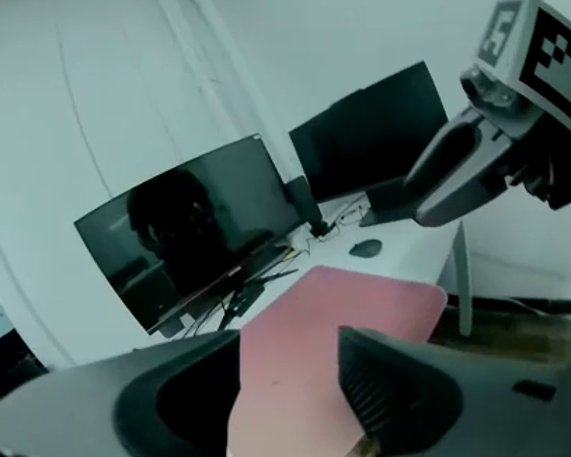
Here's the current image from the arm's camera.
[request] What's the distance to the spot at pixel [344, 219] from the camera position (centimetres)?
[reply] 89.6 cm
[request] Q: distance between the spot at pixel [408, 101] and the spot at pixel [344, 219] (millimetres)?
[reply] 522 mm
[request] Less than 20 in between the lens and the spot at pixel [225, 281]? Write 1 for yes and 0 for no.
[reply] 0
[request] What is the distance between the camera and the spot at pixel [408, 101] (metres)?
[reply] 0.497 m
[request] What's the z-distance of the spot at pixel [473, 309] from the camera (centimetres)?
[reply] 84.9 cm
